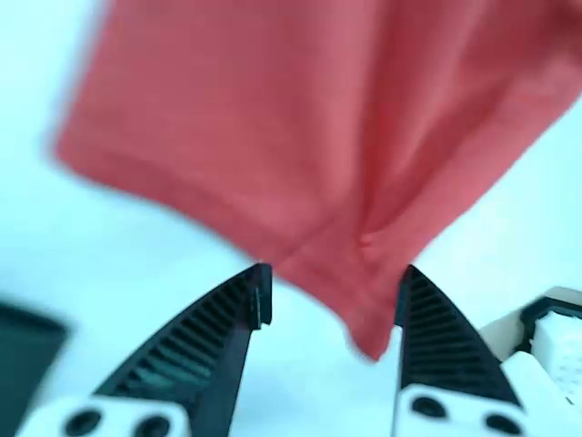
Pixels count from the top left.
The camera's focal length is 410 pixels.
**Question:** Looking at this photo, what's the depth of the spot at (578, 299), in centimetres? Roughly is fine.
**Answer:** I'd say 22 centimetres.

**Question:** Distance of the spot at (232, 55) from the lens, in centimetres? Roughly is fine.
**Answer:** Depth: 14 centimetres.

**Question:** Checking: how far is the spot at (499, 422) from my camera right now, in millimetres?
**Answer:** About 74 millimetres.

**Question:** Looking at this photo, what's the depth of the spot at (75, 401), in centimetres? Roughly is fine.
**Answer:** 8 centimetres.

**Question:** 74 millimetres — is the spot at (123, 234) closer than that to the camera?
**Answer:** no

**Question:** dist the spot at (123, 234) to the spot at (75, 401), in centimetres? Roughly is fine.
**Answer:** Estimated: 10 centimetres.

